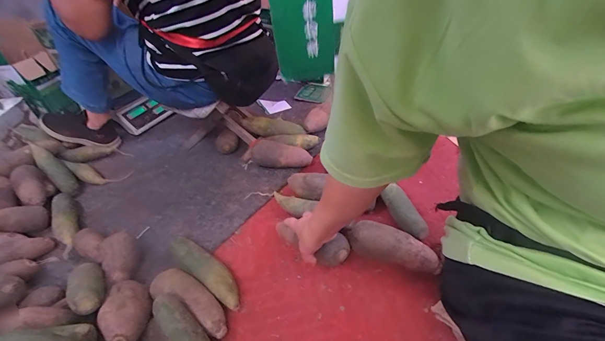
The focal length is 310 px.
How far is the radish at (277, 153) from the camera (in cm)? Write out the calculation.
Opposite edges: (250, 149), (311, 163)
Physical size ~ 18.3 cm
Size in pixels = sqrt((311 - 250)**2 + (163 - 149)**2) = 63 px
Depth = focal length * physical size / size in pixels = 310 * 18.3 / 63 = 90.0 cm
